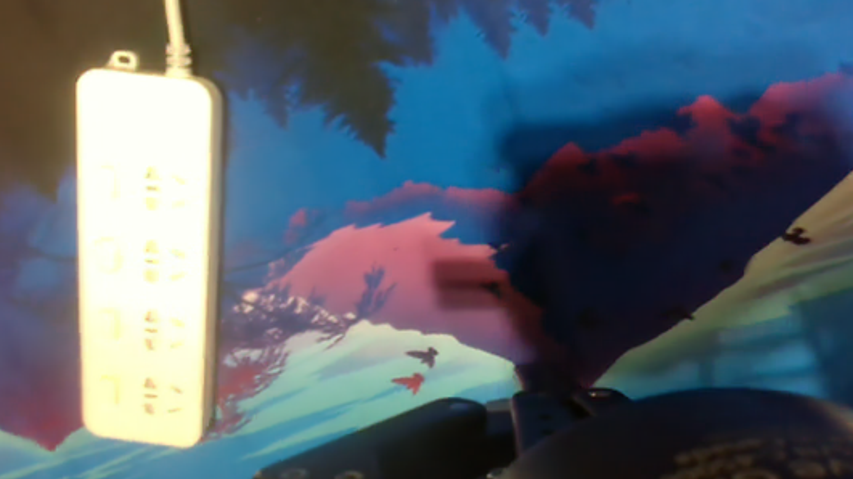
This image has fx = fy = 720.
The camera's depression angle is 73°.
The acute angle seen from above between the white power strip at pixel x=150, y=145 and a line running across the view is 84°.
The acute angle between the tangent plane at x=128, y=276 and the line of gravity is 90°.
